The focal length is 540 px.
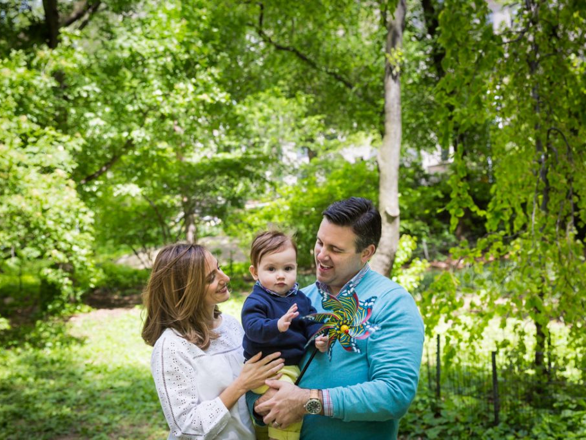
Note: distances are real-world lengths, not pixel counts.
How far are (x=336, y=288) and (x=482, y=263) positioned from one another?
9.21 ft

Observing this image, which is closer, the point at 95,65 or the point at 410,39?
the point at 95,65

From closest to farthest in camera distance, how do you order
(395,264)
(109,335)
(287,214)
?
(395,264) < (109,335) < (287,214)

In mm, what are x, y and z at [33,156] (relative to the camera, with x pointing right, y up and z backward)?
(-4094, 1003, -8492)

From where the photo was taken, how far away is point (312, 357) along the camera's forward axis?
2053mm

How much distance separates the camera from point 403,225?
10.9 m

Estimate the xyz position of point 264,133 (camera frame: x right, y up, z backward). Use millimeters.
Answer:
(-853, 2603, -16312)

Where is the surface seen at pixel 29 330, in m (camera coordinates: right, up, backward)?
(-5.07, -2.12, -10.37)

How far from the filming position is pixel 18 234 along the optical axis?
8223 millimetres

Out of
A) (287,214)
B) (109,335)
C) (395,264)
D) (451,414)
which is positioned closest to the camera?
(451,414)

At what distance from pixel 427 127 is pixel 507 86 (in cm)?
923

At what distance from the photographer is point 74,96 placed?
10.1 meters

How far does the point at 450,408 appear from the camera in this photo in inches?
216

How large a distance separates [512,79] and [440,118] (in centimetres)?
87

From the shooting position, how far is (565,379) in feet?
18.3

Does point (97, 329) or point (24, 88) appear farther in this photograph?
point (97, 329)

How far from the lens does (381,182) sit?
7.47m

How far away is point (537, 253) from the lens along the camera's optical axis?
429cm

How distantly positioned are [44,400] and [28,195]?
302cm

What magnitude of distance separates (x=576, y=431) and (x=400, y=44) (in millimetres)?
5292

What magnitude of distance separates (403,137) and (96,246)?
7827 millimetres

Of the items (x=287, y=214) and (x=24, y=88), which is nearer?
(x=24, y=88)

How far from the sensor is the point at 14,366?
8307 millimetres
